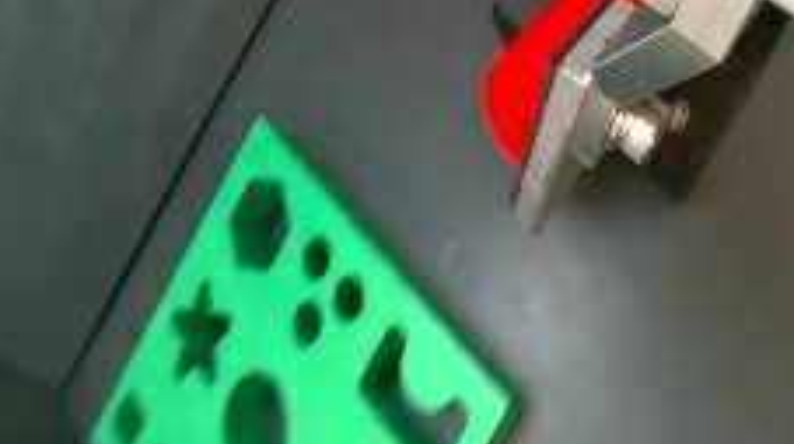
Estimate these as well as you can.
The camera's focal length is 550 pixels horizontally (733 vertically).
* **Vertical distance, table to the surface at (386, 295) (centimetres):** 5.0
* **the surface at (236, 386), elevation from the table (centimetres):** 4.7
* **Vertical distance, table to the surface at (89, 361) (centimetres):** 0.0
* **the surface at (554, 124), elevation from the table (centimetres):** 24.4
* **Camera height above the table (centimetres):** 36.0
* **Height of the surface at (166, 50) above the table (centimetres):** 4.6
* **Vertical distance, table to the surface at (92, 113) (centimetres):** 6.5
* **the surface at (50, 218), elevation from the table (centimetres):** 5.8
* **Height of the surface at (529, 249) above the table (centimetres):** 0.0
